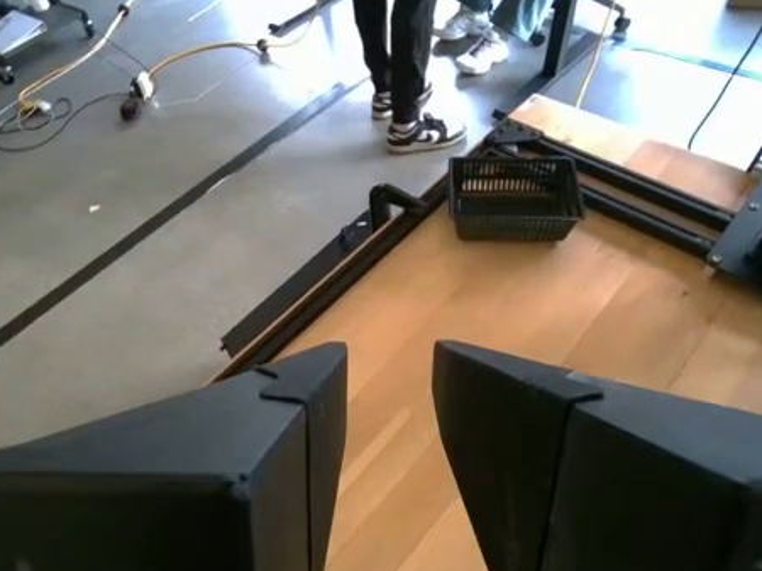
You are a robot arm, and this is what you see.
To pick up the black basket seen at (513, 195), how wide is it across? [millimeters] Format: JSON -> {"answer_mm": 164}
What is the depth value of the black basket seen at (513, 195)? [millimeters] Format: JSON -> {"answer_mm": 745}
